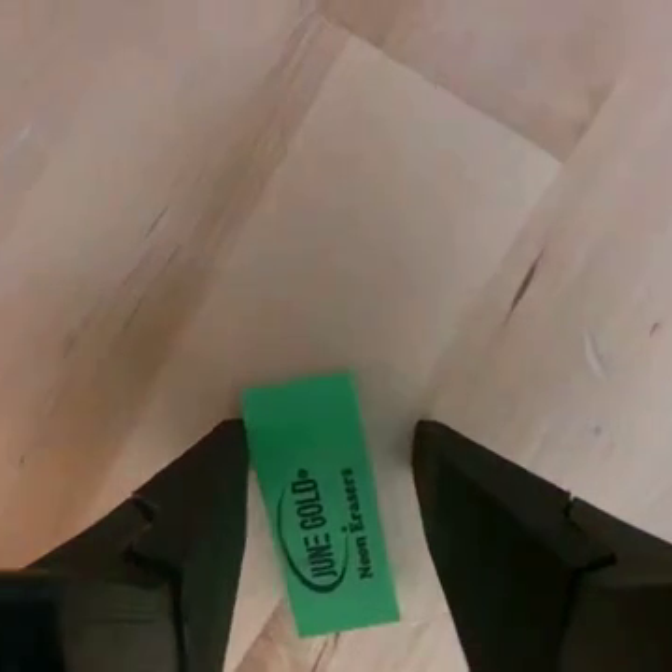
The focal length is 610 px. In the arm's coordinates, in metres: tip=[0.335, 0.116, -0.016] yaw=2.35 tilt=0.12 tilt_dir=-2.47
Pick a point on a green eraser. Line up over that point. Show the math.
Green eraser: pixel (322, 499)
Spot straight below the gripper: (341, 442)
Gap right in the picture ≈ -0.004 m
Gap up in the picture ≈ -0.006 m
Picture right, in the arm's axes = (cos(yaw), sin(yaw)) = (cos(2.35), sin(2.35)) = (-0.703, 0.711)
Picture up, in the arm's axes = (-sin(yaw), cos(yaw)) = (-0.711, -0.703)
Move = gap right × picture right + gap up × picture up = -0.004 × (-0.703, 0.711) + (-0.006) × (-0.711, -0.703) = (0.007, 0.001) m
Goal = tip + move = (0.335, 0.116) + (0.007, 0.001) = (0.342, 0.117) m
Length of the move = √(0.007² + 0.001²) = 0.007 m
Lined up before moving (within 0.02 m)? 0.007 < 0.02, so yes
